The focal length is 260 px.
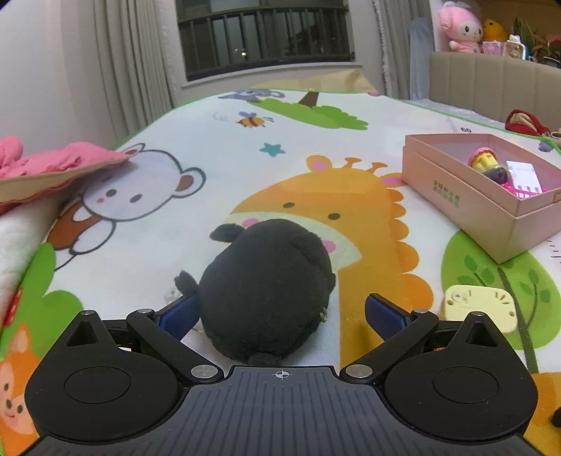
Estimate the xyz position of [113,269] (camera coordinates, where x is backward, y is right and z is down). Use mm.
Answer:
(-225, -170, 40)

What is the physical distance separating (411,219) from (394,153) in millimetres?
230

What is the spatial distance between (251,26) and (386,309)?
2.23 m

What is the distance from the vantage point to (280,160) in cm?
42.2

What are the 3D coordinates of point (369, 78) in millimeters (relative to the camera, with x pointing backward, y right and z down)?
(-1910, 759, -1316)

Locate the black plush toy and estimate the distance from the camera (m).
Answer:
(267, 291), 0.126 m

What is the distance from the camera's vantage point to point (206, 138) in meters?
0.44

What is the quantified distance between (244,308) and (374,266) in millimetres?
125

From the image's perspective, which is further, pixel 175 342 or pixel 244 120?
pixel 244 120

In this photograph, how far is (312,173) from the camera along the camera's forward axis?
1.268ft

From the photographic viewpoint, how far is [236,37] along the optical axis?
1617 millimetres

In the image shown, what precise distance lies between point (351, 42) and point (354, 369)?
7.896 ft

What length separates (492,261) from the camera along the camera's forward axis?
18.6 centimetres

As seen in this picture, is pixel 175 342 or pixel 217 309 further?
pixel 217 309

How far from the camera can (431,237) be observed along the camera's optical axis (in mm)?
226

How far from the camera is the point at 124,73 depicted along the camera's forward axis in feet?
4.52

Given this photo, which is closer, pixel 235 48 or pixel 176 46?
pixel 176 46

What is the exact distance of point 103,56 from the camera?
124.0 centimetres
